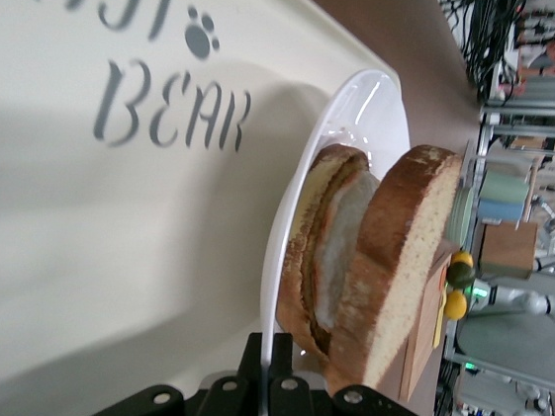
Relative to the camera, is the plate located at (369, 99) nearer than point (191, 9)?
No

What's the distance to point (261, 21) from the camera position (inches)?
7.4 in

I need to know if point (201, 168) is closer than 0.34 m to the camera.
Yes

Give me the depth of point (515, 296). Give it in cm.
241.1 cm

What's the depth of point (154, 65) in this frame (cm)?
14.4 cm

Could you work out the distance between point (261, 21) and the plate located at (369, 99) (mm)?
69 mm

